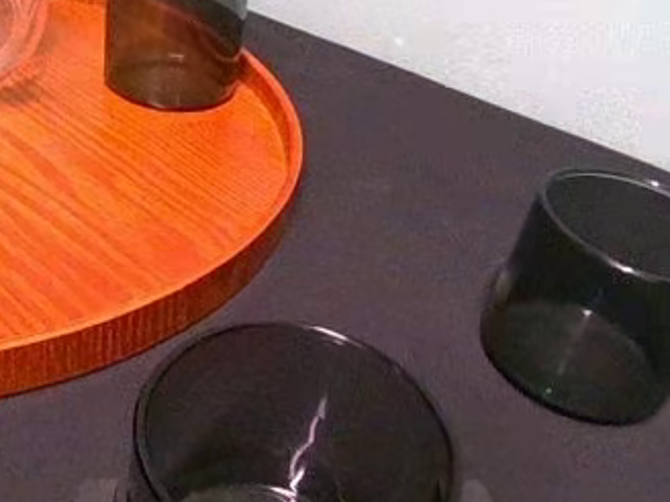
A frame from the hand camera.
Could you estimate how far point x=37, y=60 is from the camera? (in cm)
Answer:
39.4
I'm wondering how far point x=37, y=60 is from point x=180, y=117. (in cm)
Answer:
8.6
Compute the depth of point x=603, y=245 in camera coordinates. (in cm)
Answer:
29.9
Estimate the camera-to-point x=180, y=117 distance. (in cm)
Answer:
37.5
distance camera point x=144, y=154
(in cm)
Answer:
34.1
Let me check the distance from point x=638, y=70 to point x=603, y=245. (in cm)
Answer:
18.0
